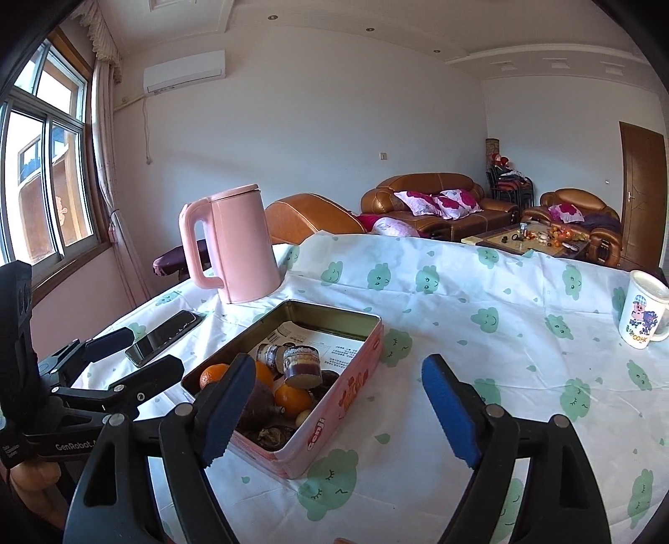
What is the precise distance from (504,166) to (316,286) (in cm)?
437.6

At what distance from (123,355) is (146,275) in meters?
1.883

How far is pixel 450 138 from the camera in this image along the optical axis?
10.125 feet

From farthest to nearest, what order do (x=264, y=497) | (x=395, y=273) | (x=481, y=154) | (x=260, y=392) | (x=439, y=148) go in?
(x=481, y=154)
(x=439, y=148)
(x=395, y=273)
(x=260, y=392)
(x=264, y=497)

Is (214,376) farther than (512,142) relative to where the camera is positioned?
No

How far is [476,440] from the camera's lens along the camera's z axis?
61 mm

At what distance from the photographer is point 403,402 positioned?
0.757 ft

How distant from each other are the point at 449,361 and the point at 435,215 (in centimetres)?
236.2

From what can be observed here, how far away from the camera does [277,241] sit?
170.8cm

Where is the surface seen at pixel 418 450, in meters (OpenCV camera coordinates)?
(0.069, 0.139, 0.180)

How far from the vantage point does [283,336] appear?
354 millimetres

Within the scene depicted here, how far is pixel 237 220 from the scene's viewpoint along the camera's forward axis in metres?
0.425

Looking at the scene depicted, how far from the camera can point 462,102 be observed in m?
2.995

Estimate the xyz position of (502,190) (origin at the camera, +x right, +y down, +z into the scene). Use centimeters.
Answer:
(259.8, -154.3, 321.6)

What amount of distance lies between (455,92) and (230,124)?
3417 mm

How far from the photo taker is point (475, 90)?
3.022 m

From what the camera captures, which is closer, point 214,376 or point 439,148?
point 214,376
